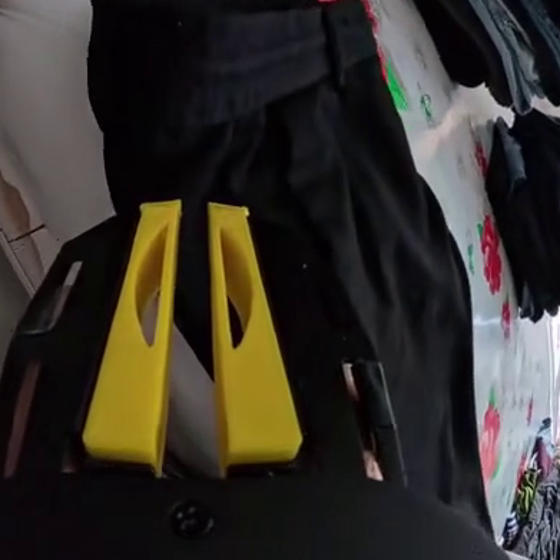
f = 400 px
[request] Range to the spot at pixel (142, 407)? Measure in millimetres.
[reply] 68 millimeters.
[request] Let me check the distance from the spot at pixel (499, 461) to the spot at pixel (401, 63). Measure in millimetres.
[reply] 831 millimeters.
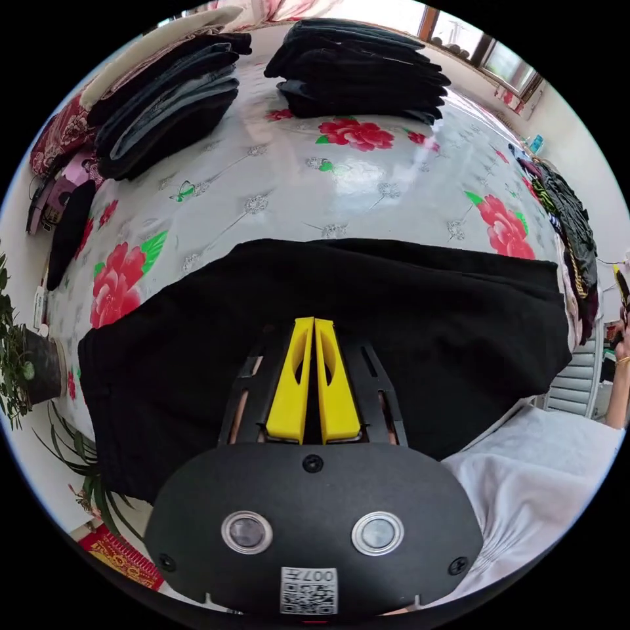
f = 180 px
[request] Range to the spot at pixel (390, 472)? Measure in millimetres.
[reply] 42 millimeters.
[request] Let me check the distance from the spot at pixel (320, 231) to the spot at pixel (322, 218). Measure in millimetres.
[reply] 21 millimeters.
